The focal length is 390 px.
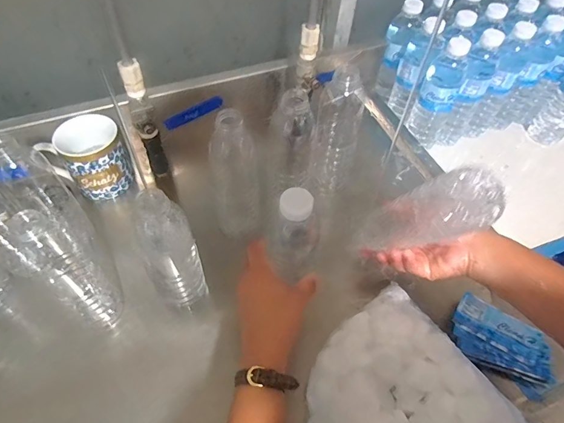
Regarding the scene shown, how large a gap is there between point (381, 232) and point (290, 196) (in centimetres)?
21.9

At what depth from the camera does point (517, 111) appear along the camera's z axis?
0.80 m

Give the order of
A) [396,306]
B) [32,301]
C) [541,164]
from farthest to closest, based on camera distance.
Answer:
[541,164] > [32,301] > [396,306]

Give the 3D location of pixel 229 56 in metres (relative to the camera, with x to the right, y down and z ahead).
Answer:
(-0.094, -0.273, 0.689)

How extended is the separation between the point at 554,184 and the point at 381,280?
0.46 m

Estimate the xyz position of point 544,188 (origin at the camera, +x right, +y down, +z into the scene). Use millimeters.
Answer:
(498, -43, 764)

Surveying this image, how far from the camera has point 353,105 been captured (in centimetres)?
51.1

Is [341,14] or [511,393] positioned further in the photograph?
[341,14]

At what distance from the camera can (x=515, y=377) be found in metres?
0.47

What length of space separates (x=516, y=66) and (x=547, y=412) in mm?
527

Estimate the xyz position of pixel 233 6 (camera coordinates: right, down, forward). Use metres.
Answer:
(-0.082, -0.342, 0.656)

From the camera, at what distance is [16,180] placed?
41.1 centimetres

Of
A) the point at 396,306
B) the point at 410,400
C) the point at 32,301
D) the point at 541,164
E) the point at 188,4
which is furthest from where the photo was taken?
the point at 541,164

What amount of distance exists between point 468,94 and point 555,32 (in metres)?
0.16

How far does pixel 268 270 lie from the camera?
16.36 inches

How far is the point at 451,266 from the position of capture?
0.46 metres

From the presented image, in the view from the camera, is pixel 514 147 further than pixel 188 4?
Yes

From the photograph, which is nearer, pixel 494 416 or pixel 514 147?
pixel 494 416

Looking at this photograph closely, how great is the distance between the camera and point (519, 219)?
0.77m

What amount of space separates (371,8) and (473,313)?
0.51 meters

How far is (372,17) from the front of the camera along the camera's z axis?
679 mm

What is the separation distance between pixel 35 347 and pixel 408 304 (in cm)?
50.8

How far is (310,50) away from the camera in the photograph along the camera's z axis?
55.9 centimetres
